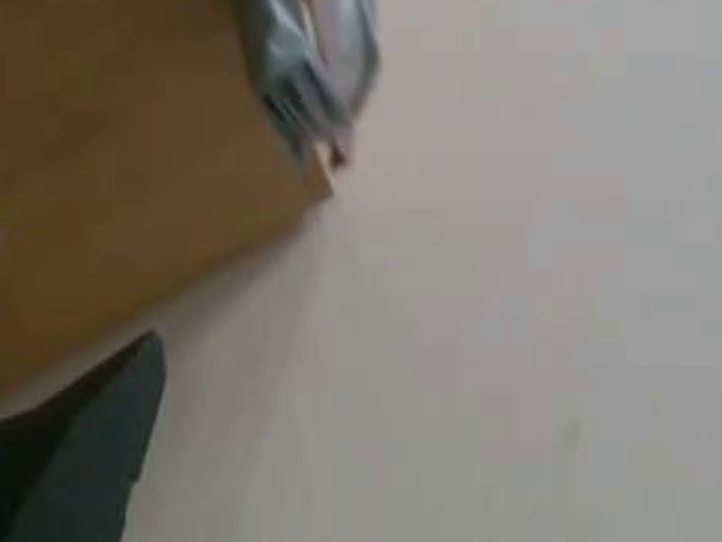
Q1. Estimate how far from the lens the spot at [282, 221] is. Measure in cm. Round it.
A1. 51 centimeters

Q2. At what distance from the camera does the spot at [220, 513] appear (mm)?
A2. 499 millimeters

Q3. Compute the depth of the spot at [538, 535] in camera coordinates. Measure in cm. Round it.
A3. 46 centimeters

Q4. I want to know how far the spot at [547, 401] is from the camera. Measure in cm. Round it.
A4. 48 centimeters

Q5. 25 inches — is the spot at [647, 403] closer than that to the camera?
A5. yes

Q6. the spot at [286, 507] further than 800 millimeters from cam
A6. no

